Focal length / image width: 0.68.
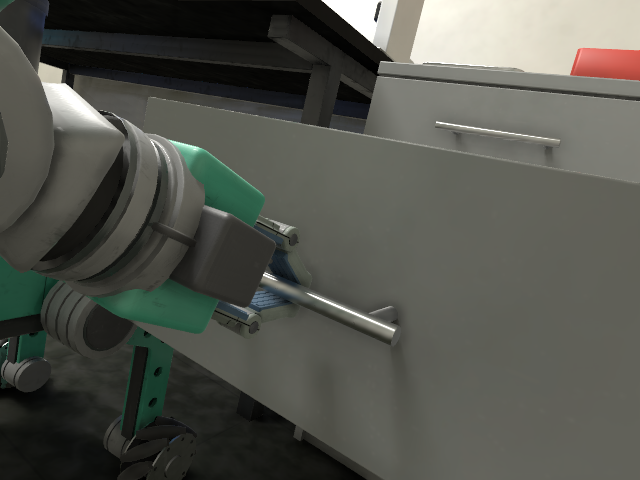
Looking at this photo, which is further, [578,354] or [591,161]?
[591,161]

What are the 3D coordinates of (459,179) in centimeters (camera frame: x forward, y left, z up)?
(26.1, -8.2, 3.6)

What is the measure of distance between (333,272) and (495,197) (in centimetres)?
11.7

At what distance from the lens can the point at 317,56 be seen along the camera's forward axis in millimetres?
742

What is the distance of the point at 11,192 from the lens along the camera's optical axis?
112 millimetres

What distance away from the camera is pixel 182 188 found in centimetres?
16.3

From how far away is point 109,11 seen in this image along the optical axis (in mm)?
915

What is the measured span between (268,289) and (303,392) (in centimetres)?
9.1

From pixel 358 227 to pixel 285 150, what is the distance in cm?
8.5

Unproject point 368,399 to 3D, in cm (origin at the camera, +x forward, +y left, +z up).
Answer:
(29.4, -3.2, -10.6)

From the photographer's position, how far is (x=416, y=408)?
27.6cm

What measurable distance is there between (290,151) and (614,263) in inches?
8.44

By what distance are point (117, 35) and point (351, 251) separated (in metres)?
1.107

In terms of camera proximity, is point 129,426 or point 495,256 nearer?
point 495,256

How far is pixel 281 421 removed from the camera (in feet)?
3.001

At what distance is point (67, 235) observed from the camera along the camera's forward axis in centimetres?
13.9

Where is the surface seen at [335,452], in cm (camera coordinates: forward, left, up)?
(83.4, -2.9, -40.1)

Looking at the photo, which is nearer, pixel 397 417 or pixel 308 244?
pixel 397 417

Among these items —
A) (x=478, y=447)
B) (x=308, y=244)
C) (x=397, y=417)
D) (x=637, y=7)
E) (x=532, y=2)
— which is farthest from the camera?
(x=532, y=2)

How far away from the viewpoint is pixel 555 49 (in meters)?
1.077

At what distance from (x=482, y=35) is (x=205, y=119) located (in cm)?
104.9

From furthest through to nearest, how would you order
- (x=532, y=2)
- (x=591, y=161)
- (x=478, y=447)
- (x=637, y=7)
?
(x=532, y=2) > (x=637, y=7) > (x=591, y=161) > (x=478, y=447)

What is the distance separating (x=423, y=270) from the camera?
0.273 meters
